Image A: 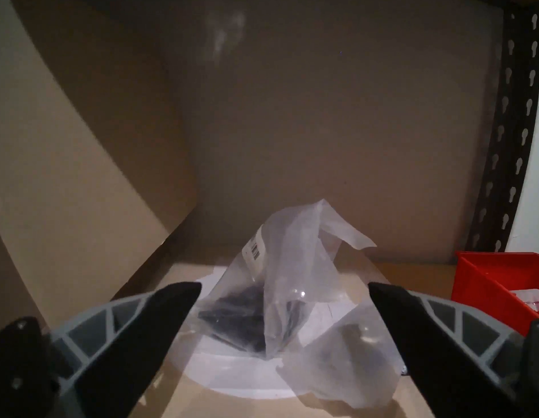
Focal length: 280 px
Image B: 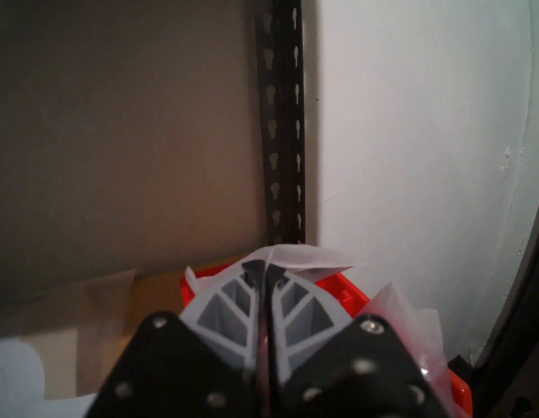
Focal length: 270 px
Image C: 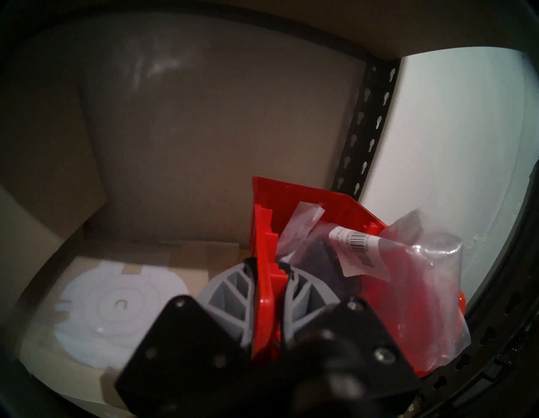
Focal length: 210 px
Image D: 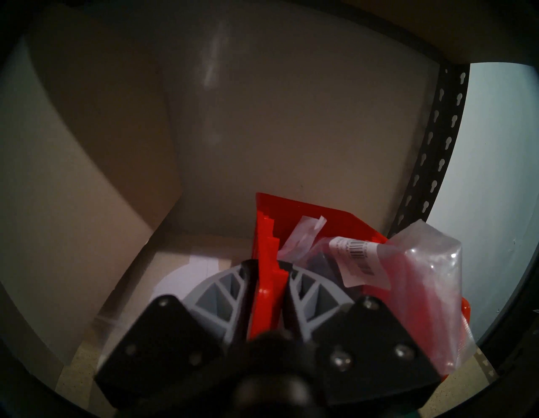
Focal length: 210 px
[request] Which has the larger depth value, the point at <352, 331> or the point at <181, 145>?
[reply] the point at <181, 145>
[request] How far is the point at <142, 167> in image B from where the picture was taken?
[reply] 28.6 cm
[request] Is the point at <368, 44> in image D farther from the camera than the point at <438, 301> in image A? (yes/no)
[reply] yes
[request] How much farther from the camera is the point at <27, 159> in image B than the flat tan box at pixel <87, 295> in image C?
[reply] 6.8 cm
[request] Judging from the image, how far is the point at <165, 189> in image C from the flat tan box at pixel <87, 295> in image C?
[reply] 20.1 cm
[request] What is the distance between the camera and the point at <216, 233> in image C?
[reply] 38.1 cm
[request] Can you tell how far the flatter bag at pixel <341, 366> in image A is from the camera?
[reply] 12.6 cm
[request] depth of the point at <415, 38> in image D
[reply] 22.9 cm
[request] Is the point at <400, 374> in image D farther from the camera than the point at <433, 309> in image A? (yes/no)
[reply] no
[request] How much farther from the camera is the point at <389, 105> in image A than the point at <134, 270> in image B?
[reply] 7.5 cm
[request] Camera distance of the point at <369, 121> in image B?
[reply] 37.8 cm
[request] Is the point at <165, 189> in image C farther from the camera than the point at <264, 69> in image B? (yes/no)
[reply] yes
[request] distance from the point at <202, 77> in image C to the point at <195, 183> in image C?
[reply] 16.1 cm
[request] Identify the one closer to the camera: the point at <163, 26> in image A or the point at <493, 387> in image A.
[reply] the point at <493, 387> in image A
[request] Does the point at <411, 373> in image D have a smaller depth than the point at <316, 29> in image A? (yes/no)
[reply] yes
